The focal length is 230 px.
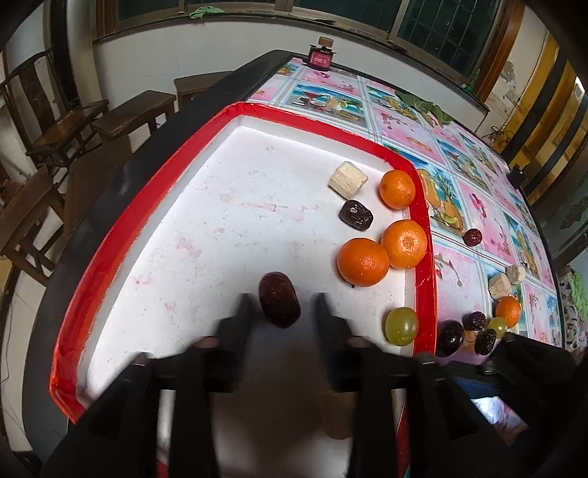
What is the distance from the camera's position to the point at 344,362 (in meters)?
0.070

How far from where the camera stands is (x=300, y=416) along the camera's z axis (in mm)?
100

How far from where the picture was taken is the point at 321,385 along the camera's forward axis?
4.36 inches

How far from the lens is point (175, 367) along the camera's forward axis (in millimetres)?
67

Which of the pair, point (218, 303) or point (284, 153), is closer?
point (218, 303)

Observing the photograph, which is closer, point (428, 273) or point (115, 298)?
point (115, 298)

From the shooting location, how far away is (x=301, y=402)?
0.104 m

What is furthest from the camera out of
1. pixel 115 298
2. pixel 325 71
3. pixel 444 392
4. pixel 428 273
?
pixel 325 71

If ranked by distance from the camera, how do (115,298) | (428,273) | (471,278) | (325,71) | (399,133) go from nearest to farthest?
1. (115,298)
2. (428,273)
3. (471,278)
4. (399,133)
5. (325,71)

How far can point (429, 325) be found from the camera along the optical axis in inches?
4.56

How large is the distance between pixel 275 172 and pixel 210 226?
0.077 metres

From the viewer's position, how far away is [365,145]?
8.16 inches

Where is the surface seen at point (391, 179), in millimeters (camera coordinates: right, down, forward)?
(95, -54, 178)

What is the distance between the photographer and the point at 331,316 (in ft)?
0.312

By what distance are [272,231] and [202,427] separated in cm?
13.2

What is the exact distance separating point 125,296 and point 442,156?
0.456 meters

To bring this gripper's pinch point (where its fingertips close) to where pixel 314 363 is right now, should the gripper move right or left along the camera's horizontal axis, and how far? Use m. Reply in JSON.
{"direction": "right", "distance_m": 0.018}

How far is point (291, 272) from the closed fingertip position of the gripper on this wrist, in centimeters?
2.2

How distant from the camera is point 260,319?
0.416 feet

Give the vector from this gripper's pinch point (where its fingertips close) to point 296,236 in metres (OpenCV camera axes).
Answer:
(0.010, -0.038, 0.030)

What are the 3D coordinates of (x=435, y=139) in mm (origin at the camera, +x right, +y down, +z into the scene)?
(299, -200, 338)

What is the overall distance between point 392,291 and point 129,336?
181mm

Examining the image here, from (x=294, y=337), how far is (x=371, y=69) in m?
1.354

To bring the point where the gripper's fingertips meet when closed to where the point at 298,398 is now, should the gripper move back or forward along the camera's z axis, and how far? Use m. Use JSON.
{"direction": "back", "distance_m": 0.025}

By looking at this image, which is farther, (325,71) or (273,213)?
(325,71)

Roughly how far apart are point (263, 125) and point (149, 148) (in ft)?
0.410

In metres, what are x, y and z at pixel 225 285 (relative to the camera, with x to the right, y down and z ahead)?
(-0.036, 0.027, 0.134)
